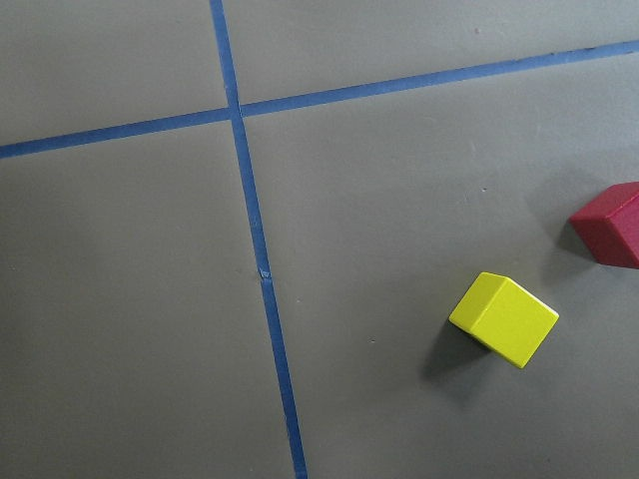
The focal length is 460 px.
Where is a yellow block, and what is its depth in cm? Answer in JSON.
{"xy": [495, 311], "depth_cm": 33.6}
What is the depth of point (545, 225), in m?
0.385
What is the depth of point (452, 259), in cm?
38.3
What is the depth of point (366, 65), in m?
0.377
